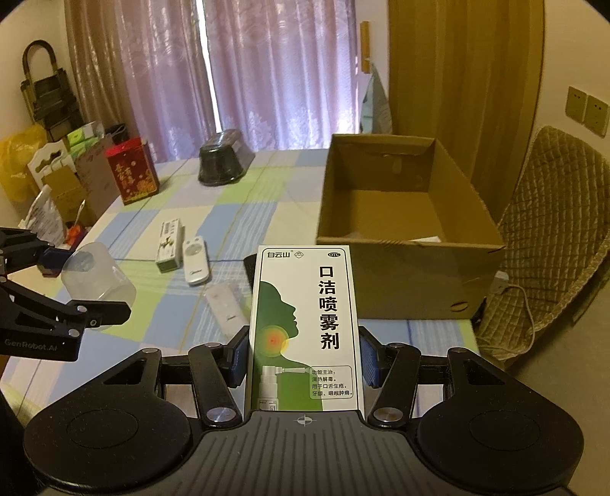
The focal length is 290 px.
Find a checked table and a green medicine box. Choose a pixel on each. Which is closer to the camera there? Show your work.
Checked table: pixel (244, 198), depth: about 60.3 cm
Green medicine box: pixel (303, 324), depth: about 12.7 cm
Comparison: 12.7 < 60.3
Answer: green medicine box
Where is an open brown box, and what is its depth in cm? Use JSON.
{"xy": [396, 263], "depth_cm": 28.7}
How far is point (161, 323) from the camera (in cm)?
37.6
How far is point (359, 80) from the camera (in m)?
1.197
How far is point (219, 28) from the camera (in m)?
1.089
